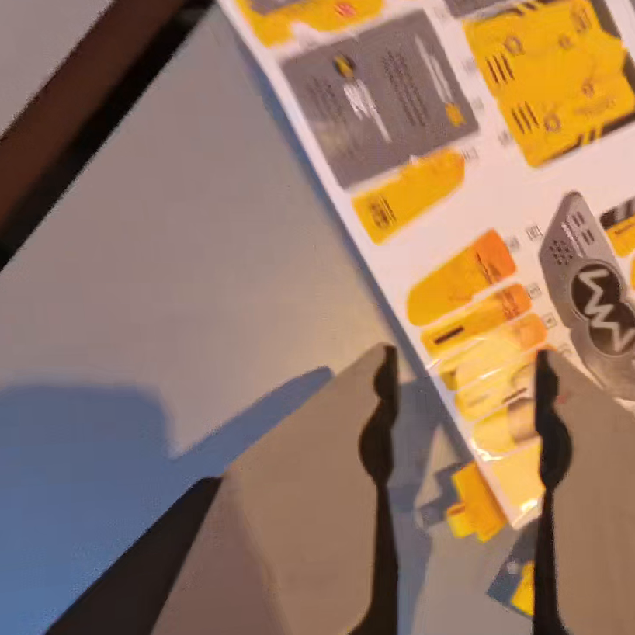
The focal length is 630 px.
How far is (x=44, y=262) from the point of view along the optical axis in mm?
202

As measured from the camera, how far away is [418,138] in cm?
21.4

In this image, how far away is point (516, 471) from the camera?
0.18 meters

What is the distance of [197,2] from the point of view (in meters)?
0.22

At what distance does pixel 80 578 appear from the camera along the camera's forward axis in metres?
0.19

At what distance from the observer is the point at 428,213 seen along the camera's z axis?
20.9cm

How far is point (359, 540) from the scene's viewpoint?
81 millimetres
